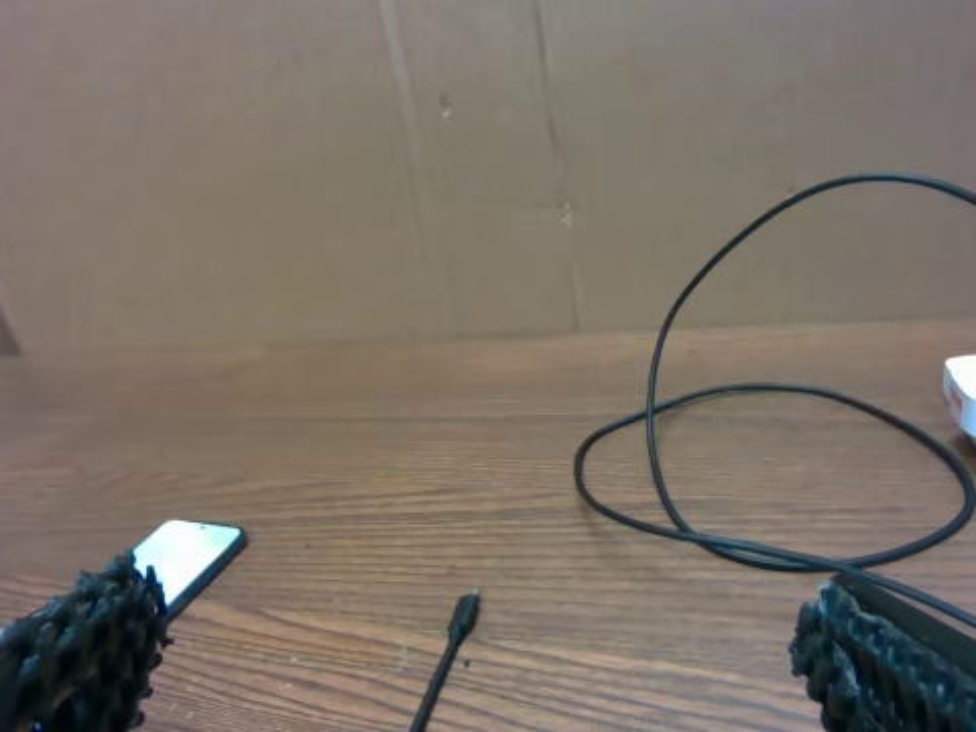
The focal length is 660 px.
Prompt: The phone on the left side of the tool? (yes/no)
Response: yes

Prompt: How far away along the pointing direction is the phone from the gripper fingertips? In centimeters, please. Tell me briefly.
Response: 27 cm along the approach axis.

